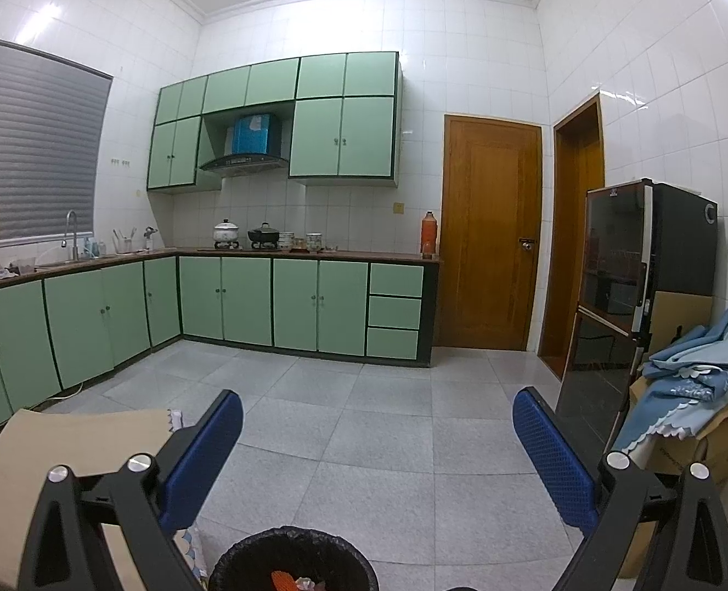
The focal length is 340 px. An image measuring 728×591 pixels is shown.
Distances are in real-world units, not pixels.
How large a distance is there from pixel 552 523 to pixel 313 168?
2537 mm

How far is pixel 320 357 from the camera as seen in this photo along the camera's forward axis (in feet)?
8.183

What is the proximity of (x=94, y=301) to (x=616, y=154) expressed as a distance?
10.867ft

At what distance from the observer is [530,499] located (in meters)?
1.023

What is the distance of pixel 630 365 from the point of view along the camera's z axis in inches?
31.07

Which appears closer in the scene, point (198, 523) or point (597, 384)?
point (198, 523)

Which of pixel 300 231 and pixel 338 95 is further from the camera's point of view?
pixel 300 231

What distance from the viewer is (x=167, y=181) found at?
2.561m

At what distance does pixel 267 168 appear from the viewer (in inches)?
104.83

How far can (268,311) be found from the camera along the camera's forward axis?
2.481 meters

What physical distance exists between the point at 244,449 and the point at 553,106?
3.375 m

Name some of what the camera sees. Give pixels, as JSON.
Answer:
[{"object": "black-lined trash bin", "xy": [294, 579]}]

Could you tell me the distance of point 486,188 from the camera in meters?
2.584

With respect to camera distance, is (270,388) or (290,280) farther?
(290,280)

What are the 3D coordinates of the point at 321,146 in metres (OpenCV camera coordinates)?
(-0.324, -1.100, 2.308)

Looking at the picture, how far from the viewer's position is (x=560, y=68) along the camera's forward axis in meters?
1.992

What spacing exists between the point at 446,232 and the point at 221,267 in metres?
1.849

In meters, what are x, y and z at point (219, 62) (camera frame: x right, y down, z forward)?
(-1.585, -2.485, 2.723)
